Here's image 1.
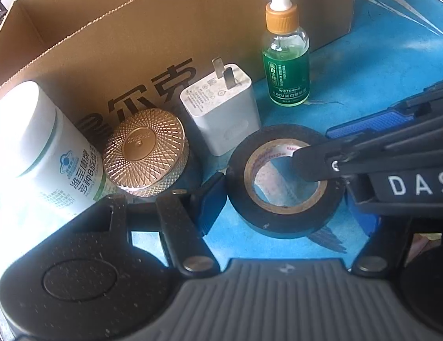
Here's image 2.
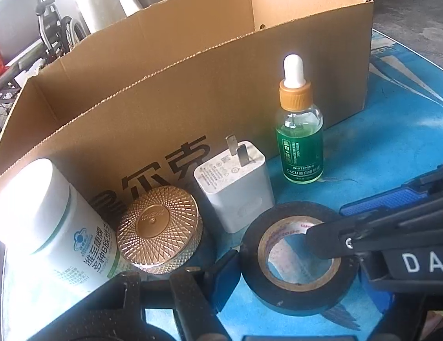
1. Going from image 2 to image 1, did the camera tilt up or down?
down
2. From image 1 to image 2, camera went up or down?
up
